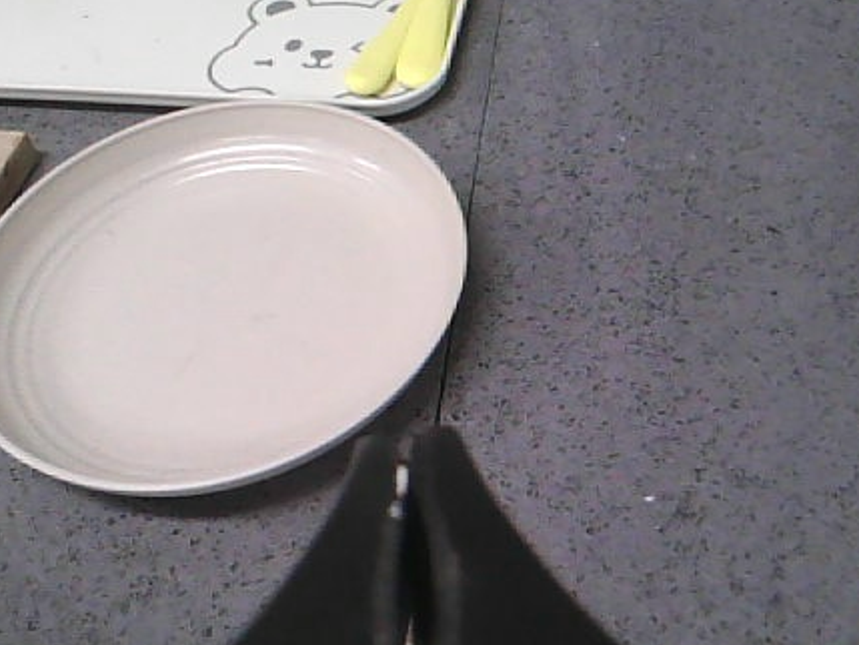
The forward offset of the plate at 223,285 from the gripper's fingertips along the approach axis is 26.8 centimetres.
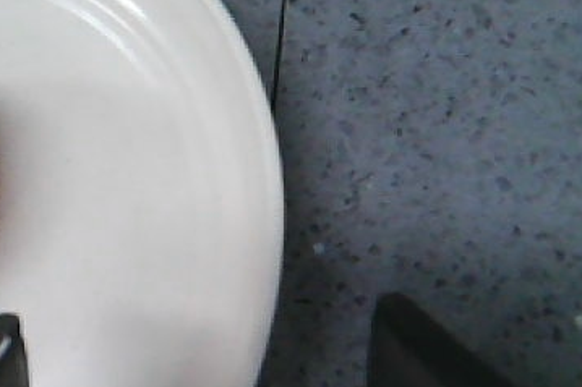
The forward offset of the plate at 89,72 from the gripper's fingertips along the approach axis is 8.8 centimetres.
